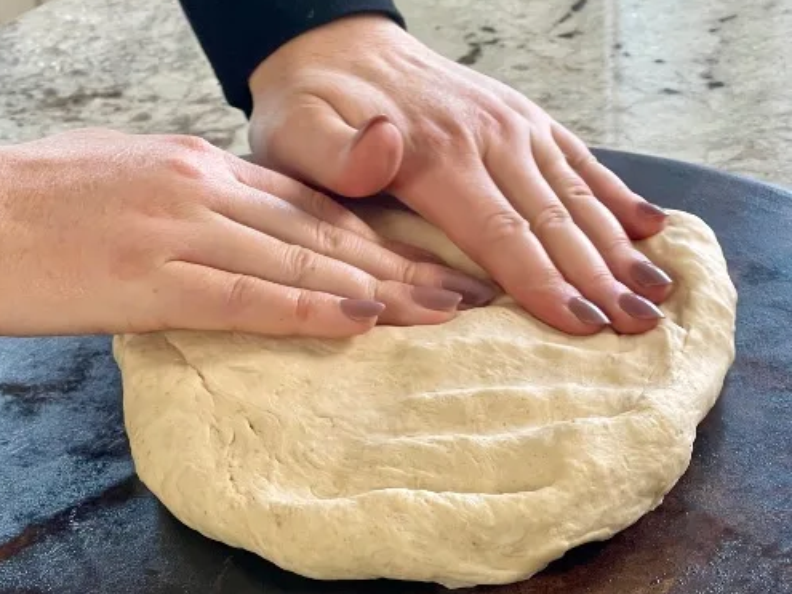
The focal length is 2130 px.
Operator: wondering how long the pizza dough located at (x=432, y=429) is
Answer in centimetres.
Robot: 19.5 centimetres.
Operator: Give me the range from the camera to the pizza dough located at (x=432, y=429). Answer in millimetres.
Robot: 710 millimetres.
